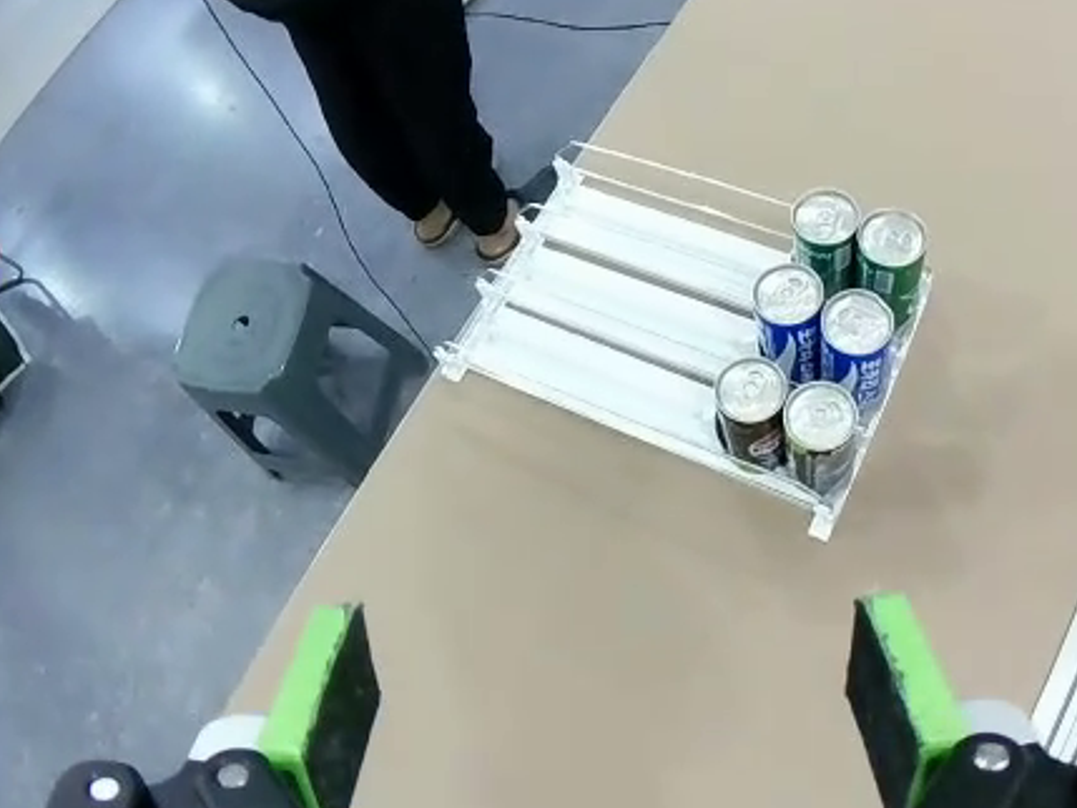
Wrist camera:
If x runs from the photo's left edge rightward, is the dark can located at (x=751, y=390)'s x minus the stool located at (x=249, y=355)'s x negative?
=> no
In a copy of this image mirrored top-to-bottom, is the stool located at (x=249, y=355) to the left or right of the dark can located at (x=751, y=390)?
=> left
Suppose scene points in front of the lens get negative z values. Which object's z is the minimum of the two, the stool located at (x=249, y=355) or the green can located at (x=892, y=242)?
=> the stool
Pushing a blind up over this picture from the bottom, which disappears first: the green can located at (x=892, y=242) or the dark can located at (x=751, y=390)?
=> the dark can
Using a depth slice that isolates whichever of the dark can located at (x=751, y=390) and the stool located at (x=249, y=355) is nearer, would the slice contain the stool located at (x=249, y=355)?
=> no
